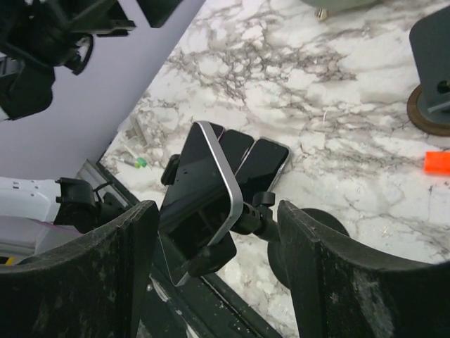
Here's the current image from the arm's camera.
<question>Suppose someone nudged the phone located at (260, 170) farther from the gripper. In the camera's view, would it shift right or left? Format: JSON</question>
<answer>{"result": "right"}</answer>
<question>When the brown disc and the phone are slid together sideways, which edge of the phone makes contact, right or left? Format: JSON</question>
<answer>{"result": "right"}</answer>
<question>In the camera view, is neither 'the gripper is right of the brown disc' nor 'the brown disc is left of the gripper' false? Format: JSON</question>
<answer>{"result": "no"}</answer>
